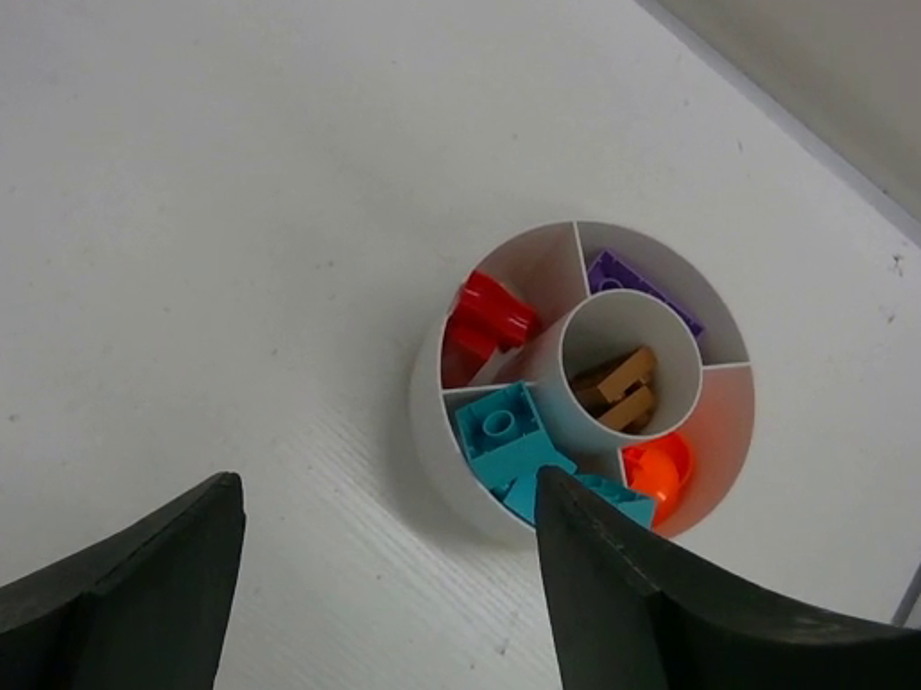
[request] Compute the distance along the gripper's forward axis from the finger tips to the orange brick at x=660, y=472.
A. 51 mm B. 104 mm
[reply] B
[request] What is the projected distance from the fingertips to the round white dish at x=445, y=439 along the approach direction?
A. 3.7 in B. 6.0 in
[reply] A
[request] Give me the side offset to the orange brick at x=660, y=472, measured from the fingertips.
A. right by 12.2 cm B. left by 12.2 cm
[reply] A
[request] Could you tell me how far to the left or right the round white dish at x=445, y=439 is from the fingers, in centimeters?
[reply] right by 1.9 cm
